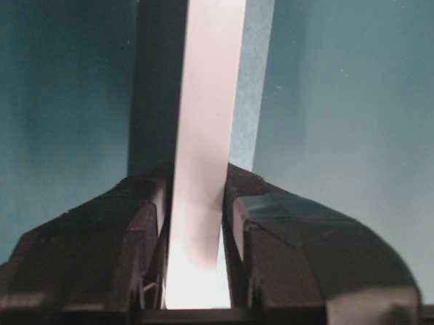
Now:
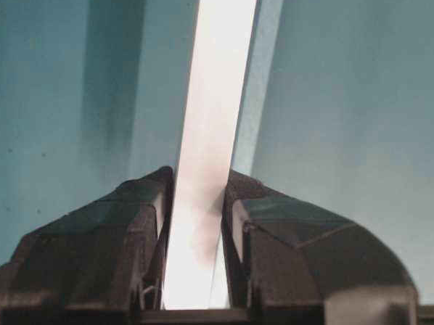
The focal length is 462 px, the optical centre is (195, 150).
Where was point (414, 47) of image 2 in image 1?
out of view
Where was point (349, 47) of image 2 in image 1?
[396, 17]
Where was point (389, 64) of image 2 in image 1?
out of view
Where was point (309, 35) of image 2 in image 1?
[330, 1]
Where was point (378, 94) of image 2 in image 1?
out of view
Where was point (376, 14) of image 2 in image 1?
out of view
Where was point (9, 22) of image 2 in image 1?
out of view
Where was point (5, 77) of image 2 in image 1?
out of view
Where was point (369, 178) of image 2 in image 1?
[430, 223]
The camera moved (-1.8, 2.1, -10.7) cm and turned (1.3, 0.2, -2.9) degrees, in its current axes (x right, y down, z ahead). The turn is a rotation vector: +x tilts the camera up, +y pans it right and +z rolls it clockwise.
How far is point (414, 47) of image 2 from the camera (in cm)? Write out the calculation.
In image 1: out of view, so can't triangulate
Estimated depth ≈ 27.0 cm
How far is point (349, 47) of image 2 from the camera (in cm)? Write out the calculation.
In image 1: (396, 17)
Lens distortion: small
Without the rotation = (396, 17) rotated by (-1.3, -0.2, 2.9) degrees = (399, 39)
Shift in x = 399 - 349 = 50 px
Pixels from centre = 399 - 195 = 204 px
Depth = (focal length * move right - pixels from centre * move ahead) / shift = (462 * (-1.8) - 204 * (-10.7)) / 50 = (-831.6 - (-2182.8)) / 50 = 1351.2 / 50 = 27.0 cm
